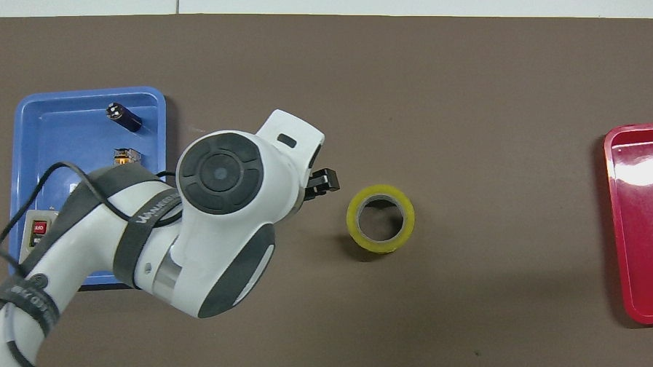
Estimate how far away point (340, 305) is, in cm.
84.5
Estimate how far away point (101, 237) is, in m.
0.430
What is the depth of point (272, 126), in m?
0.549
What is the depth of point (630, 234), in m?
0.842
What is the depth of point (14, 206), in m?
0.832
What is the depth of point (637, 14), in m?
0.899
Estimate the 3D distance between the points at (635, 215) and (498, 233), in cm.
23.5
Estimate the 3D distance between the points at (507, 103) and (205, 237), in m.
0.630
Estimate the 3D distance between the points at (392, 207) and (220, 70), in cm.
39.4
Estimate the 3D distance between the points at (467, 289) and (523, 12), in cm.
51.3
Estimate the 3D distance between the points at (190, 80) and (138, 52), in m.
0.107
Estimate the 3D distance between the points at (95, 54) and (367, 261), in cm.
60.9
